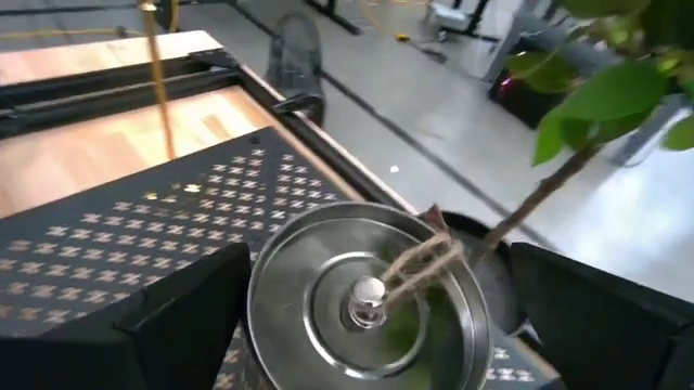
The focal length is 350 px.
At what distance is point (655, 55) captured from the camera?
12.4cm

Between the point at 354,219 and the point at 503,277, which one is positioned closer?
the point at 354,219

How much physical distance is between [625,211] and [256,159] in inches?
102.38

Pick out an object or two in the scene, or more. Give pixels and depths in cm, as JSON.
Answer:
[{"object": "shiny silver holder", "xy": [363, 298], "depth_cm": 11.0}]

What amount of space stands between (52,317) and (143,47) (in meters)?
0.54

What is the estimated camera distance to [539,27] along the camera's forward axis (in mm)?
2493

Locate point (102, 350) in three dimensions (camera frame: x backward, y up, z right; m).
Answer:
(-0.050, -0.022, -0.036)

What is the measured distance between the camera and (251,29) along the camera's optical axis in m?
2.65

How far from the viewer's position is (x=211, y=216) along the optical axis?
22.1cm

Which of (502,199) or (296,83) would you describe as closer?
(296,83)

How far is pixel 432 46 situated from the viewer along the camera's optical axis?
3.27 metres

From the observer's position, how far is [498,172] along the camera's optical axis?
6.995ft

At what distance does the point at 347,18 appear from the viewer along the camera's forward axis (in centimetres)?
321.6

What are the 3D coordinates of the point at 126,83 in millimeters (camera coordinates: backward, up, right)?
(-485, 158, -317)

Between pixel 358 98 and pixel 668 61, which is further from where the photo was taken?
pixel 358 98

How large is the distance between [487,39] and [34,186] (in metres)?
3.97

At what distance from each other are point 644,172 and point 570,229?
1194 mm

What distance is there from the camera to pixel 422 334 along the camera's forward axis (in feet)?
0.39
